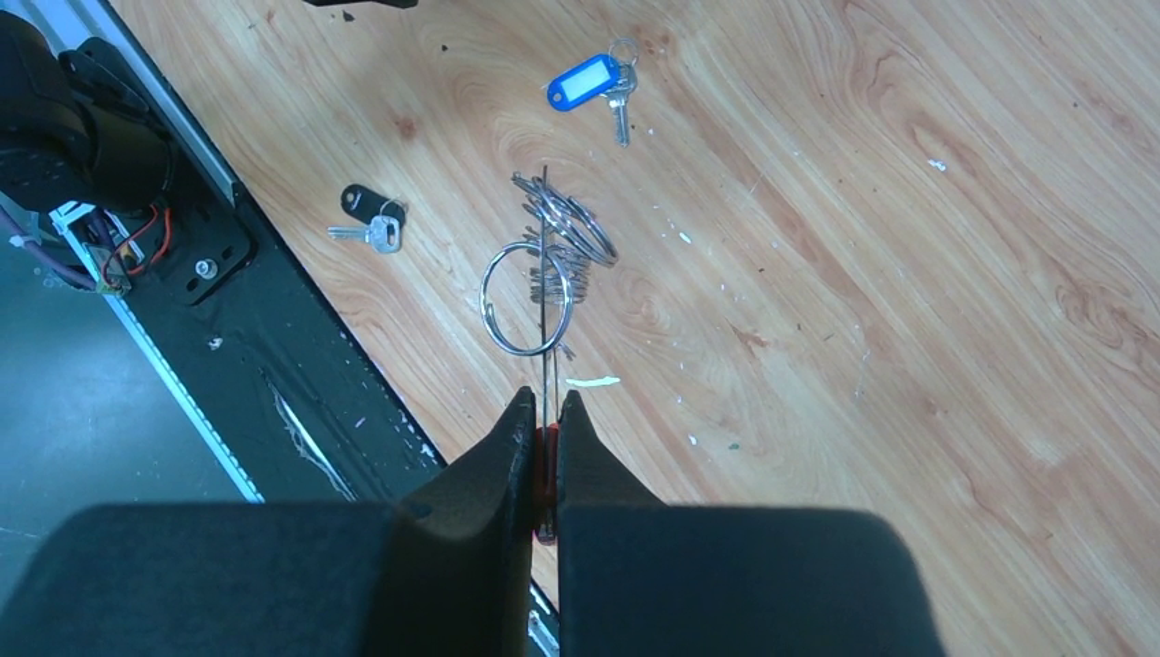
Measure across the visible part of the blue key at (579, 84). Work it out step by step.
True span ≈ 4.9 cm
Edges: (548, 102), (617, 63)
Apparent span = √((617 − 548)² + (102 − 63)²) = 79 px
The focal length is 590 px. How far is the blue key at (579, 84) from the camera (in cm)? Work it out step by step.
Depth = focal length × true span ÷ apparent span = 590 × 4.9 ÷ 79 = 36.6 cm
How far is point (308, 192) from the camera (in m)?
0.402
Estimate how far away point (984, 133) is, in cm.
34.2
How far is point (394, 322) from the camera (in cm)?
39.3
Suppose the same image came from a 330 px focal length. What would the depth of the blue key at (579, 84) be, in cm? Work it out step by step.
Depth = focal length × true span ÷ apparent span = 330 × 4.9 ÷ 79 = 20.5 cm
